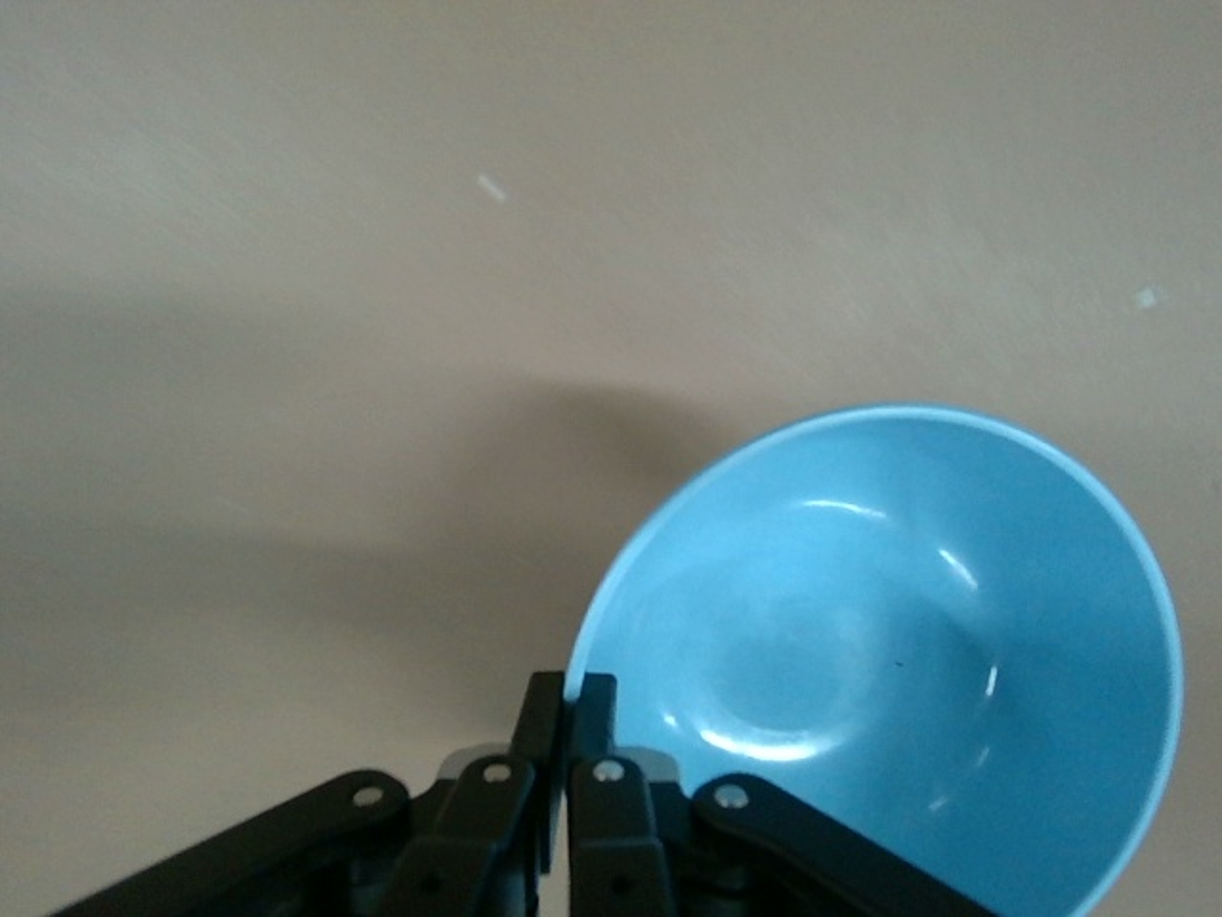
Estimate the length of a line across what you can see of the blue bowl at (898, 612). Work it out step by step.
Actual size ≈ 11.7 cm
Edges: (641, 527), (1177, 736)
Apparent size = sqrt((1177 - 641)^2 + (736 - 527)^2) = 575 px
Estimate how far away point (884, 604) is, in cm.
18.6
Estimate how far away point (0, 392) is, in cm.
22.8
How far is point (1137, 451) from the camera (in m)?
0.272
